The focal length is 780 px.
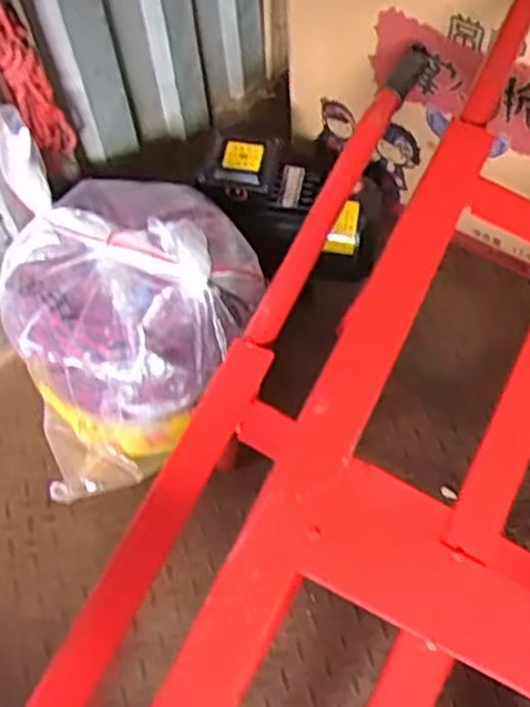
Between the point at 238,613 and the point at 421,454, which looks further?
the point at 421,454

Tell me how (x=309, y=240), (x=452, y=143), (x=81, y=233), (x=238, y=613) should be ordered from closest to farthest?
1. (x=238, y=613)
2. (x=452, y=143)
3. (x=309, y=240)
4. (x=81, y=233)

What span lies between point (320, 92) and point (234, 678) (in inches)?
41.09

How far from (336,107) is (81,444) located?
2.189 ft

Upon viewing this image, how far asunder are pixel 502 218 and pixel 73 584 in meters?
0.774

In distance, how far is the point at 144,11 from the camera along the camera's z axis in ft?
3.993

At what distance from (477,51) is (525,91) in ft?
0.275

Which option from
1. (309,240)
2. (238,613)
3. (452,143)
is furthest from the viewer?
(309,240)

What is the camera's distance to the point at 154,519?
0.780 m

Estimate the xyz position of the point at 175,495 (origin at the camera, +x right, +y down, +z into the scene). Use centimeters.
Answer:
(-8.6, 14.1, 78.8)

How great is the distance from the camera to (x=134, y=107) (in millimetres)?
1317

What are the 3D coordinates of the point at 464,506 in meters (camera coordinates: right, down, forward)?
(0.153, 0.117, 0.583)

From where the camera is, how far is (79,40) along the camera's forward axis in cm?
112.2

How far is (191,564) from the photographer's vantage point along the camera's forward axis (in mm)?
1077

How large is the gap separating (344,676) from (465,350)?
0.519 meters

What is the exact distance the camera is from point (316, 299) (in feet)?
4.077

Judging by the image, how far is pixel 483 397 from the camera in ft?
3.978

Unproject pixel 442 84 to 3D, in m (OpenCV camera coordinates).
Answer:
(0.255, -0.383, 1.101)

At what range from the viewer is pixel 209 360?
1078 millimetres

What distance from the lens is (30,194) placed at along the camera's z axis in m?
1.064

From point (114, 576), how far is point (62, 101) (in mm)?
686

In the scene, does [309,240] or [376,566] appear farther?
[309,240]

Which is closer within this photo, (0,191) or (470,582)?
(470,582)
